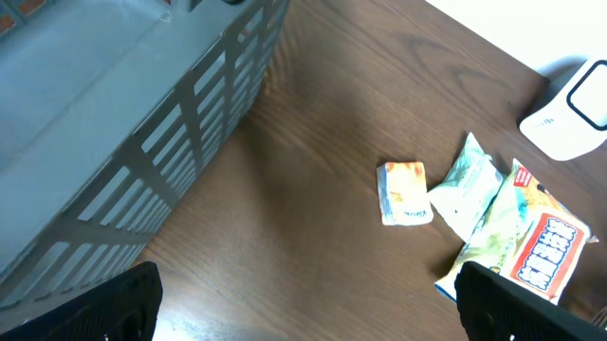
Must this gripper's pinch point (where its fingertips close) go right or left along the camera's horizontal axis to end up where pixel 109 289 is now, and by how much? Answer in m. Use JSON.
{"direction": "left", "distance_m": 0.047}

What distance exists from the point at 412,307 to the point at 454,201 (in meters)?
0.136

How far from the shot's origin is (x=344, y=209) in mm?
370

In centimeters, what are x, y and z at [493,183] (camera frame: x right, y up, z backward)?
(23.7, -1.5, -38.6)

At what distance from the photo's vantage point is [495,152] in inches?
17.48

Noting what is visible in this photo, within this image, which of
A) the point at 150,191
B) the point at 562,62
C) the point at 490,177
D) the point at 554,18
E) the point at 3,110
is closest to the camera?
the point at 150,191

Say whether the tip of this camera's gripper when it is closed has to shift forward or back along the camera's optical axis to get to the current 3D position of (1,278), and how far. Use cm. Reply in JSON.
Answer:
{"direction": "back", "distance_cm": 1.8}

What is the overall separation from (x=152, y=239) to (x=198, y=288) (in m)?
0.070

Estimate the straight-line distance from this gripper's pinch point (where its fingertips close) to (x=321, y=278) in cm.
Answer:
26.2

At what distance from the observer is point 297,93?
40.0cm

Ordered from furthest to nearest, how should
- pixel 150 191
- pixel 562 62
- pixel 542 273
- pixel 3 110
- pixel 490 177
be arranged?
pixel 562 62
pixel 490 177
pixel 542 273
pixel 3 110
pixel 150 191

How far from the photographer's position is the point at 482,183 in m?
0.379

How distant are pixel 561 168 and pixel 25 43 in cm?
71.0

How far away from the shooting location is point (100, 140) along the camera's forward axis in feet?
0.270

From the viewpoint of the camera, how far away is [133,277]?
0.083m

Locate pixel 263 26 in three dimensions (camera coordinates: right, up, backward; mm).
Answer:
(-26, 88, -186)

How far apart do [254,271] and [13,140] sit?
267 mm

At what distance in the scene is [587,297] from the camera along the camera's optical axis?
40.8cm

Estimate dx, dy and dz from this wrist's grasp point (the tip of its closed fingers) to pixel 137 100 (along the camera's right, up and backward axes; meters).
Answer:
(-0.046, 0.053, 0.010)

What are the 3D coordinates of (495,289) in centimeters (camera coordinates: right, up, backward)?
(4.6, -2.9, -7.4)

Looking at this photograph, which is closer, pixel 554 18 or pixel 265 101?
pixel 265 101

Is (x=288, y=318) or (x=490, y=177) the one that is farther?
(x=490, y=177)

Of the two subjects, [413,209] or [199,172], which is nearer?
[199,172]

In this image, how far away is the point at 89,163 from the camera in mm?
82

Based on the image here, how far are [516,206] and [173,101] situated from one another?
16.33 inches

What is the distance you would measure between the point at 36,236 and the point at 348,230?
1.034 ft

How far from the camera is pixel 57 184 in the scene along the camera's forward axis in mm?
79
